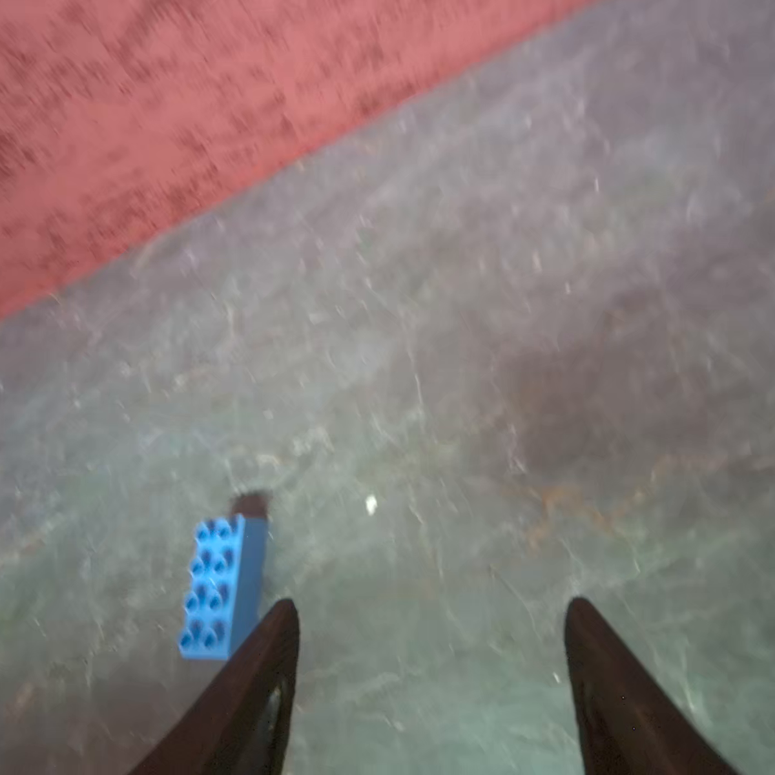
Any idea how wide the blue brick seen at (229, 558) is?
The estimated width of the blue brick seen at (229, 558) is 38 millimeters.
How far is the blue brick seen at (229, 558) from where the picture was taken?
The blue brick seen at (229, 558) sits 234 millimeters from the camera.
